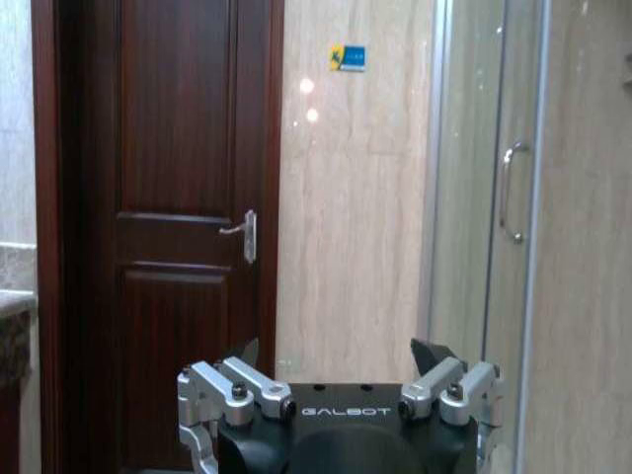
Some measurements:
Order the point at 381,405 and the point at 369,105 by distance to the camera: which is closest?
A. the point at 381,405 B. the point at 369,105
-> A
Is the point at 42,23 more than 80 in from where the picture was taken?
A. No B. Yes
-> A
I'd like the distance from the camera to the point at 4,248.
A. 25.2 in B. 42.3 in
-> B
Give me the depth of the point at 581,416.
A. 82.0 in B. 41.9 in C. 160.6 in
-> B
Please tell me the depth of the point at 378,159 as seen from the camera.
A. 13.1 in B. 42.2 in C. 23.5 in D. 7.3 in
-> B
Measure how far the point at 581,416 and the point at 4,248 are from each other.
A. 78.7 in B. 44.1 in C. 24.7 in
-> A
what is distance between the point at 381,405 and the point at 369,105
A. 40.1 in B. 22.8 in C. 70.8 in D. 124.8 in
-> A
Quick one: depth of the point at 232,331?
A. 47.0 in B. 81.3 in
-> A
